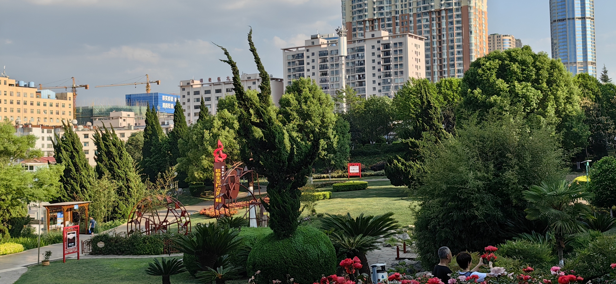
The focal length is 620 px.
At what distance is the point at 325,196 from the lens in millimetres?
36209

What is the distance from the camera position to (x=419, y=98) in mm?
34205

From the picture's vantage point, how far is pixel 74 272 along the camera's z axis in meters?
18.1

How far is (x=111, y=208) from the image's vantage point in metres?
33.1

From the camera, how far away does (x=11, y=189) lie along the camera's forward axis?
1019 inches

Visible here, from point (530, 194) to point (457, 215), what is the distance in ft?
5.61

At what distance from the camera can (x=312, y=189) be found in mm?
32716

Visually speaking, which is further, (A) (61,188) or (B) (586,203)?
(A) (61,188)

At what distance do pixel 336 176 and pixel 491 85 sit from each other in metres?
17.2

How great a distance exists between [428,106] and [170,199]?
47.9 ft

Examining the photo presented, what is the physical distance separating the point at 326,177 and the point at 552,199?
129 feet

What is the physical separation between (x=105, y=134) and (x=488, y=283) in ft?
114

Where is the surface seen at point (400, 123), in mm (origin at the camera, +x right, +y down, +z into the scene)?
(9364, -1915, 64199)

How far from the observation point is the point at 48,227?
94.3 feet

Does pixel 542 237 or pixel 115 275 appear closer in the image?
pixel 542 237

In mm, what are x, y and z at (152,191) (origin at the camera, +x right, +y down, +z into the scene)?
(-7673, 2446, 30114)

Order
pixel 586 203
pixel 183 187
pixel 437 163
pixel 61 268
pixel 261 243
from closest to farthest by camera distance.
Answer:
pixel 261 243
pixel 437 163
pixel 61 268
pixel 586 203
pixel 183 187

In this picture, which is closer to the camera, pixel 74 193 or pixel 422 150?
pixel 422 150

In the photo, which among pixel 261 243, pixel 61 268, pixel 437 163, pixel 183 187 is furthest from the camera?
pixel 183 187

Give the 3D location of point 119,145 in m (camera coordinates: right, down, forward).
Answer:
(-11.41, 0.20, 36.71)

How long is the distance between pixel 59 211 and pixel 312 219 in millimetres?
14080

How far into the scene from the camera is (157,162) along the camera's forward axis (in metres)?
53.0

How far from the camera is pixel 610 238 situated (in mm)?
7676
